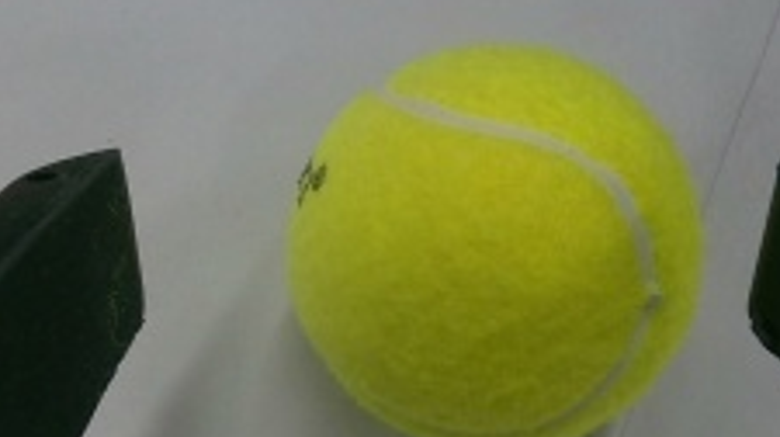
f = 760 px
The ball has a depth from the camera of 9.4 centimeters.
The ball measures 6.0 centimeters across.
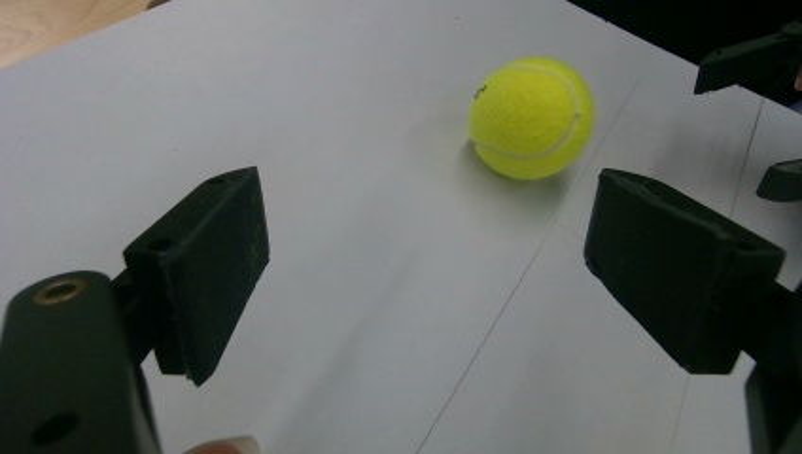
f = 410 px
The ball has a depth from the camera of 20.2 centimeters.
